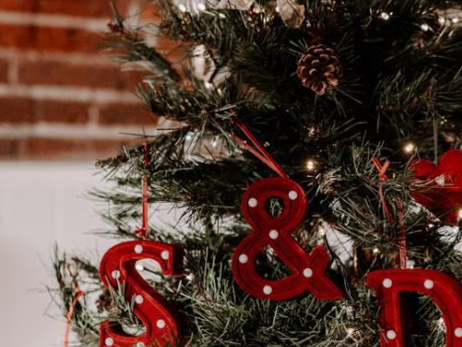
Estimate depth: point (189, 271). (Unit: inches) 52.2 in
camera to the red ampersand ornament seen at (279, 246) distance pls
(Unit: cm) 126.6 cm
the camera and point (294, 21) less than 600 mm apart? no
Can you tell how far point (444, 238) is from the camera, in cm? 132.6 cm
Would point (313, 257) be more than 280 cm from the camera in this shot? no
